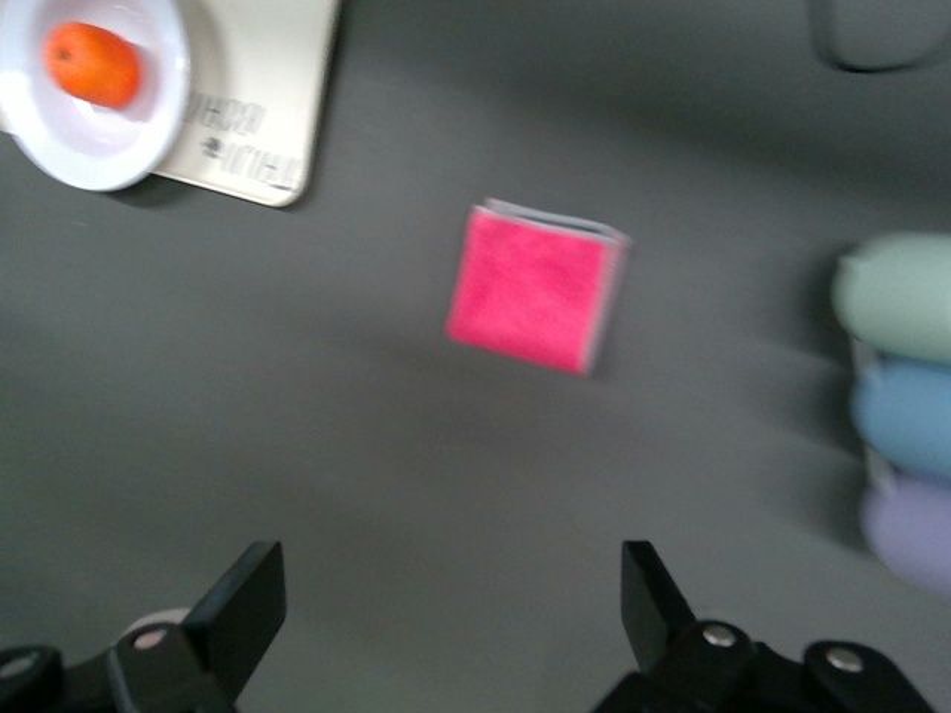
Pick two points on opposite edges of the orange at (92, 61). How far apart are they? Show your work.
True size: about 6.5 cm
Edges: (80, 98), (104, 29)
Size in pixels = sqrt((104 - 80)^2 + (98 - 29)^2) = 73 px
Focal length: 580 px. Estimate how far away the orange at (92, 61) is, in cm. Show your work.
Depth = focal length * true size / size in pixels = 580 * 6.5 / 73 = 51.6 cm
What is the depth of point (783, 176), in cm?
42.3
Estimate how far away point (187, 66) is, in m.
0.537
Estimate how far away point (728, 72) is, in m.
0.422
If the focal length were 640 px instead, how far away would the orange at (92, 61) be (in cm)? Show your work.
Depth = focal length * true size / size in pixels = 640 * 6.5 / 73 = 57.0 cm
